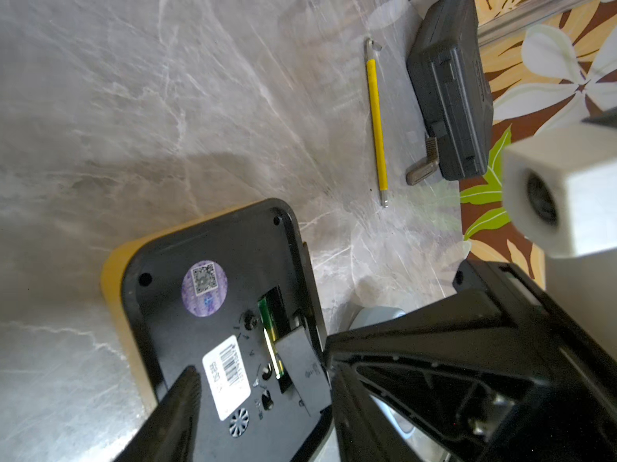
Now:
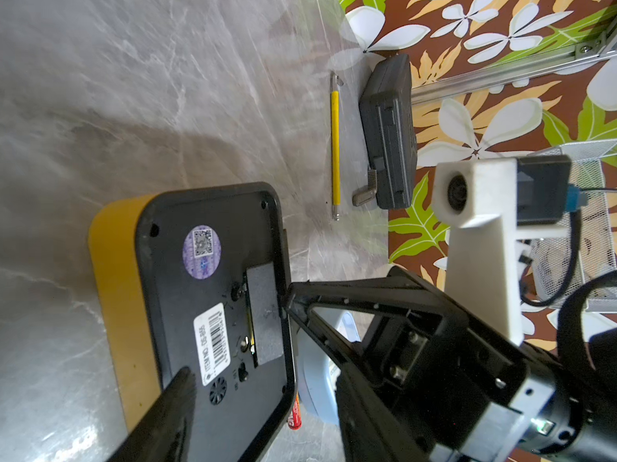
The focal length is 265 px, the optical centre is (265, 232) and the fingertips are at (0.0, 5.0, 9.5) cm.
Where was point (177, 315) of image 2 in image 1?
[182, 357]
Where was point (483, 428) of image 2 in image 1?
out of view
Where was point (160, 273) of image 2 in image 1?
[156, 321]
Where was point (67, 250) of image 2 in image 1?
[83, 299]
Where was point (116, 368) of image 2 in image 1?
[143, 399]
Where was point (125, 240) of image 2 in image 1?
[118, 294]
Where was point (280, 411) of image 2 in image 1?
[316, 435]
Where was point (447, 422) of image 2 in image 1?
out of view
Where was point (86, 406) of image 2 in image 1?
[118, 436]
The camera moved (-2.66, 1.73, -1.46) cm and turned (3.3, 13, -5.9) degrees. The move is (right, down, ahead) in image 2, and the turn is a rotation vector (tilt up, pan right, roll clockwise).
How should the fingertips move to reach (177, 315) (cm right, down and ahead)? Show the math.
Same point in image 1: (182, 357)
Lens distortion: small
Corrected for the turn = (182, 357) rotated by (-3.3, -13, 5.9) degrees = (90, 378)
Shift in x = 90 - 177 = -87 px
Pixels from centre = 90 - 265 = -175 px
Depth = (focal length · move right - pixels from centre · move ahead) / shift = (265 · (-2.66) - (-175) · (-1.46)) / (-87) = (-704.9 - 255.5) / (-87) = -960.4 / (-87) = 11.0 cm
Right of the camera ≈ -3.6 cm
Down from the camera ≈ 3.2 cm
From the fingertips = (right, down, depth) - fingertips = (-3.6, 3.2, 11.0) - (0.0, 5.0, 9.5) = (-3.6, -1.8, 1.5) cm
Would the fingertips close on that exact spot? no
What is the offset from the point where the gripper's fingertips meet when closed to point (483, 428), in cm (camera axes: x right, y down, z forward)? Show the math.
Same point in image 1: out of view, so can't triangulate
Depth by eye ≈ 11.4 cm
Right of the camera ≈ 9.4 cm
Down from the camera ≈ 7.9 cm
From the fingertips = (right, down, depth) - fingertips = (9.4, 7.9, 11.4) - (0.0, 5.0, 9.5) = (9.4, 2.9, 1.9) cm
Would the fingertips close on that exact spot? no
